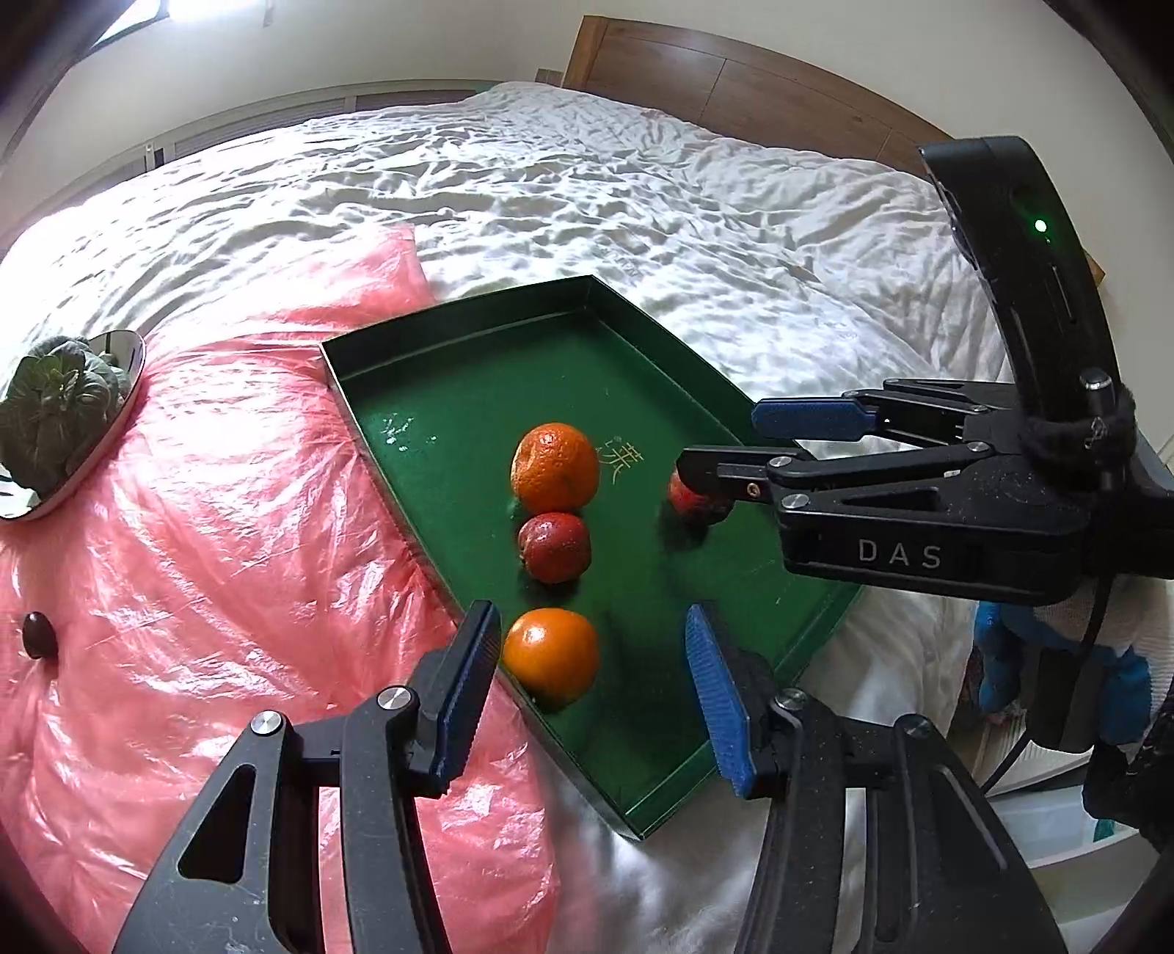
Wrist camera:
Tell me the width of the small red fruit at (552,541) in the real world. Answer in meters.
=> 0.030 meters
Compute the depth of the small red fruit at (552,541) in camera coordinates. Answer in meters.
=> 0.188 meters
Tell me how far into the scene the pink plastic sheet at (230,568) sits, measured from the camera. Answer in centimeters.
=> 15.0 centimeters
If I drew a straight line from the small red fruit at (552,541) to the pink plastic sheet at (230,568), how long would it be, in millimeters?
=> 148 millimeters
